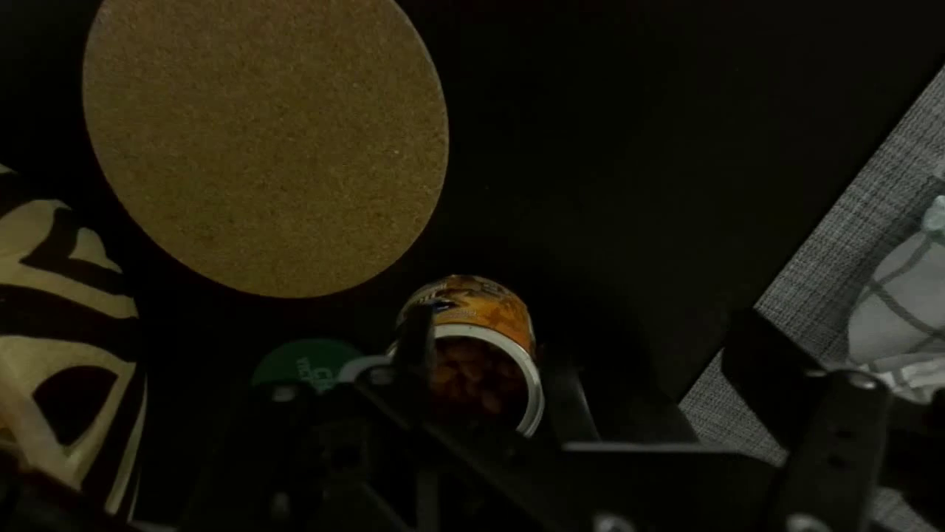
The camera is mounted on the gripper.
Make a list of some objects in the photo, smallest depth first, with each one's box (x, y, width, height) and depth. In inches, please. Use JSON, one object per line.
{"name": "zebra striped object", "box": [0, 168, 146, 347], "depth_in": 7.2}
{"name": "orange snack can", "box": [396, 275, 149, 161], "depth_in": 10.8}
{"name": "white checkered cloth", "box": [849, 196, 96, 207], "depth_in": 10.8}
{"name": "round brown cork board", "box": [83, 0, 365, 297], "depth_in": 11.1}
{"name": "white checkered cloth", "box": [681, 71, 264, 460], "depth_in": 12.2}
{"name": "green round lid", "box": [252, 338, 110, 55], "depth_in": 13.2}

